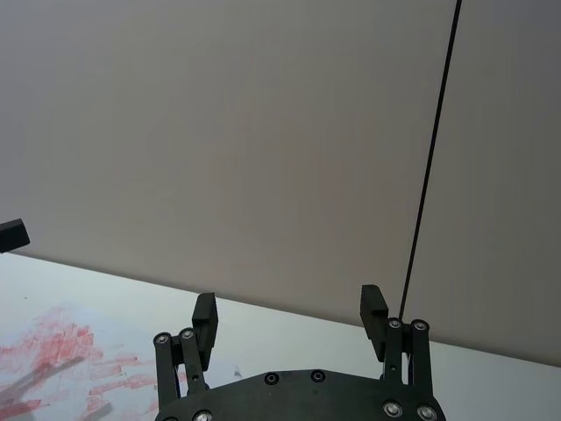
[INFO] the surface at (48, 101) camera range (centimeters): 49
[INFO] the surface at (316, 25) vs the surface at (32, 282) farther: surface at (32, 282)
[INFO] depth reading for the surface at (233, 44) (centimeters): 37
